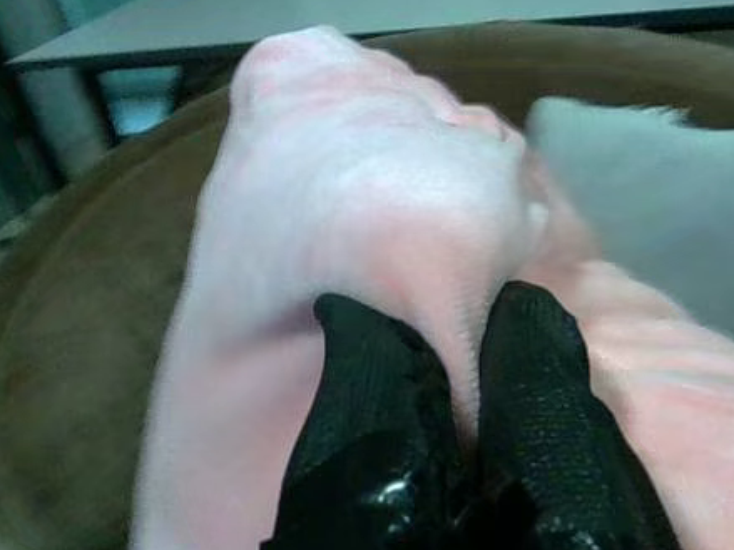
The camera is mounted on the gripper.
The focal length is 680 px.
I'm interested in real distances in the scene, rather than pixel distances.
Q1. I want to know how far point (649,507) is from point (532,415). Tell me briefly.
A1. Roughly 1.2 cm.

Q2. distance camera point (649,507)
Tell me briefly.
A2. Approximately 5.9 cm.

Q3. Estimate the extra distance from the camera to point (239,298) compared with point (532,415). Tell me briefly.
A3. By about 5.4 cm.

